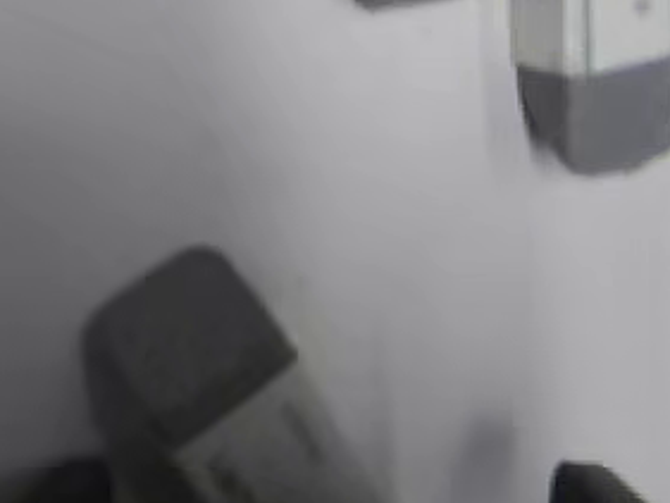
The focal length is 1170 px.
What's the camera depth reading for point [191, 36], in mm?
111 millimetres.
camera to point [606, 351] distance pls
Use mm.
147 millimetres.
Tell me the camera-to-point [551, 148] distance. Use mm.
128 millimetres.
